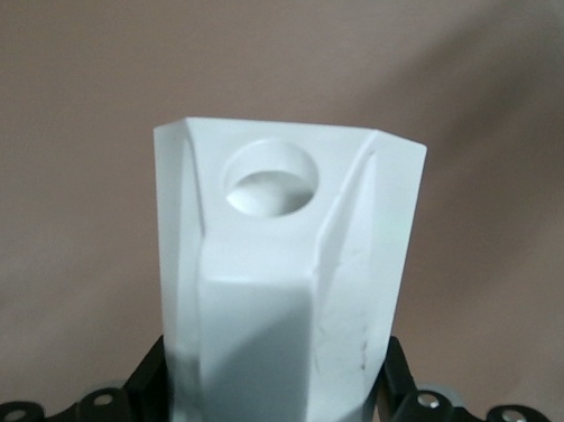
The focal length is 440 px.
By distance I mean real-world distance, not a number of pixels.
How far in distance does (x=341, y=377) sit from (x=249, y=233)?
0.054m

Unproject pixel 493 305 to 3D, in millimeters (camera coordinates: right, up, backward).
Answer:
(291, -129, -580)

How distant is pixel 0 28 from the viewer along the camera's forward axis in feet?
1.516

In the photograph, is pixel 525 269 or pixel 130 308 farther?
pixel 525 269

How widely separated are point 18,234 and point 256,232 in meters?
0.465

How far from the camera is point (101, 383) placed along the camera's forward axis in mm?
496

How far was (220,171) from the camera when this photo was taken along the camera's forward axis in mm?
110

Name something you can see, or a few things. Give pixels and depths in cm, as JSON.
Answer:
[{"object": "cup", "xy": [279, 269], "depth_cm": 9.3}]

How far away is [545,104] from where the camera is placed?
0.581 meters

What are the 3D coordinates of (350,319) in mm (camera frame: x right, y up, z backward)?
(19, -30, -119)

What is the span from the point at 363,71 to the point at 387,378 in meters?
0.469

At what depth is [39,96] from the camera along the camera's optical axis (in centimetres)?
47.2

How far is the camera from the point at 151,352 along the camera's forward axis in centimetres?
14.4

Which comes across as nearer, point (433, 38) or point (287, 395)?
point (287, 395)

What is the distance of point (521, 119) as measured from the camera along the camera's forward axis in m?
0.576

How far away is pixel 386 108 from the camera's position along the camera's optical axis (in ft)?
1.773

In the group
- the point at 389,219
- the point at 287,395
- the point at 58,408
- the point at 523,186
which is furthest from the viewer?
the point at 523,186

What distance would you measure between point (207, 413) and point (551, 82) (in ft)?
2.162
